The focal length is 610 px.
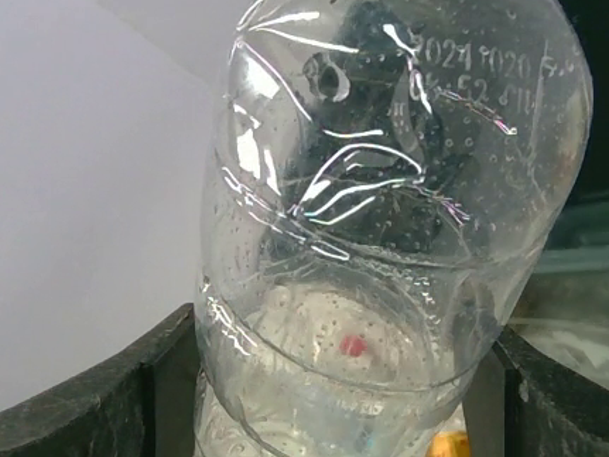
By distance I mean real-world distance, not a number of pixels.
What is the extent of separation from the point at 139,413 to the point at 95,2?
0.89m

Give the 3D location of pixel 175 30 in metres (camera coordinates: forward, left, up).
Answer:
(0.873, 0.176, 0.275)

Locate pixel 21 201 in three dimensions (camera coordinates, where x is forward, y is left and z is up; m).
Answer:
(0.811, 0.356, 0.034)

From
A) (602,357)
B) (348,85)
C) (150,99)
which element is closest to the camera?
(348,85)

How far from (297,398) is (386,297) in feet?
0.09

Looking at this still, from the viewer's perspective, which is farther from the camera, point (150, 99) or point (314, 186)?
point (150, 99)

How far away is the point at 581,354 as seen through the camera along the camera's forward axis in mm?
388

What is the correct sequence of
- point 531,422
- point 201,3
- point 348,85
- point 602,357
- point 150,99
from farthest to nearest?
point 150,99, point 201,3, point 602,357, point 348,85, point 531,422

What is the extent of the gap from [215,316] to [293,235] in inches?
1.09

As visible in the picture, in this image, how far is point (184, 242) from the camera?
954 millimetres

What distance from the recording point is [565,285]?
28.8 centimetres

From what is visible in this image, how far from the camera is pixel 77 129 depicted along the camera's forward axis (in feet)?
2.81

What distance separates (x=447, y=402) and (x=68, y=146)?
81.4 cm

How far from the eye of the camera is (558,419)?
74 mm

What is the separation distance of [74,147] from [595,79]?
0.66 m

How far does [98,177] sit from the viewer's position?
0.87m

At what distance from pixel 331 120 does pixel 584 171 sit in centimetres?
57.6

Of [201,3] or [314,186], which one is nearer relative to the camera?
[314,186]

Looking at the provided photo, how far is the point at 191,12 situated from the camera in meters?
0.82

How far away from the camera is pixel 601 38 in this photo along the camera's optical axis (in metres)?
0.47

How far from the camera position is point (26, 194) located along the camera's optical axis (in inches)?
32.05

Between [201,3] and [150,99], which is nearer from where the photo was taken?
[201,3]

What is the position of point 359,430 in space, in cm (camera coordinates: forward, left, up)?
(12.2, -1.1, -4.1)
